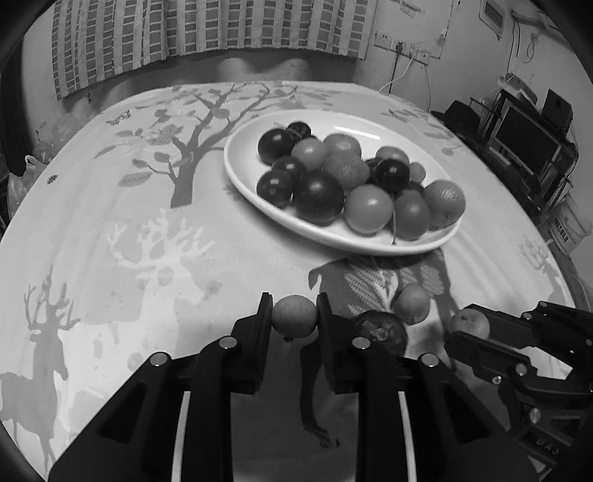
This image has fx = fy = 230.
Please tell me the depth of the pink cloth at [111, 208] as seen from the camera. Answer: About 17.8 cm
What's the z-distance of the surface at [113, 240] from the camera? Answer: About 15.7 cm
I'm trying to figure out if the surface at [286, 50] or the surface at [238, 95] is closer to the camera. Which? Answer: The surface at [238, 95]
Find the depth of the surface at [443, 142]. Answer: About 36.8 cm
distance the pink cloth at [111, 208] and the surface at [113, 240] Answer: About 4.9 cm
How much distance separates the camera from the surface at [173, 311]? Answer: About 13.2 cm
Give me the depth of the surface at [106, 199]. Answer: About 18.4 cm
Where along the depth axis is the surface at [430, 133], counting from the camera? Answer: About 39.5 cm
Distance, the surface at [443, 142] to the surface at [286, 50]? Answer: About 77.3 cm
